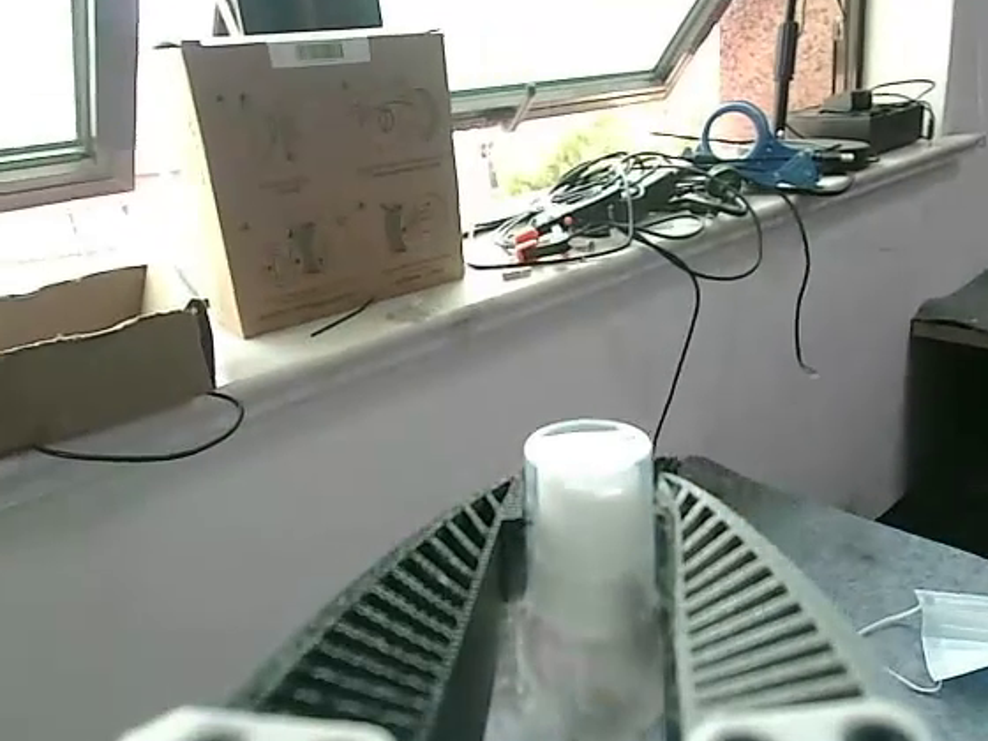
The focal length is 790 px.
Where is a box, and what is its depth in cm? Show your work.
Location: (320, 163)
Endpoints: (304, 34), (327, 315)
Size in the image = √((327 − 304)² + (315 − 34)²) = 282 px
True size ≈ 18.4 cm
Distance = focal length × true size / size in the image = 790 × 18.4 / 282 = 51.5 cm
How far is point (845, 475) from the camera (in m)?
1.144
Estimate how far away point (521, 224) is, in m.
0.772
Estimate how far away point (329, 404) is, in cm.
54.2
